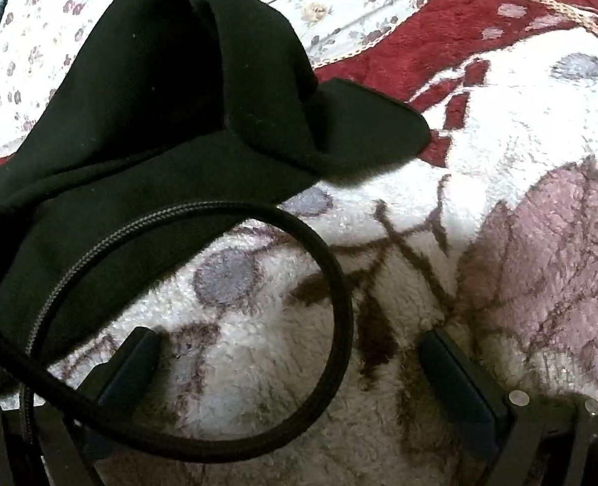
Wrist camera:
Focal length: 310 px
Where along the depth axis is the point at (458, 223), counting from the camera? Looks like 14.0 cm.
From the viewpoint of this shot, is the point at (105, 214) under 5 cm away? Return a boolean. false
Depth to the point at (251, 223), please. Close to 13.8 cm.
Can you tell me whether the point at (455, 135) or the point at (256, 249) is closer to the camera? Closer: the point at (256, 249)
